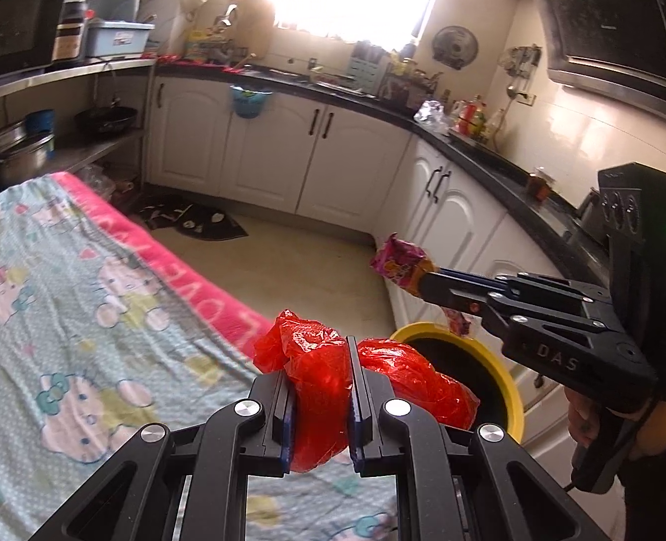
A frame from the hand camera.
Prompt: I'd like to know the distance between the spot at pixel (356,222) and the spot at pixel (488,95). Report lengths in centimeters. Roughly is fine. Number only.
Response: 129

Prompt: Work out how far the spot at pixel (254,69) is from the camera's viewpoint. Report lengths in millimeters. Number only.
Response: 1318

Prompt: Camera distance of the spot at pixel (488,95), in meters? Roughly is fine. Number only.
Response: 1.60

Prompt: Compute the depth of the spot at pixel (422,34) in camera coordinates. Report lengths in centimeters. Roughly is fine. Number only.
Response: 143

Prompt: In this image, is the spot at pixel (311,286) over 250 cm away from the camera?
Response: No.

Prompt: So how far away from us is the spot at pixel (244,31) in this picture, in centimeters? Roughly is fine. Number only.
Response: 132

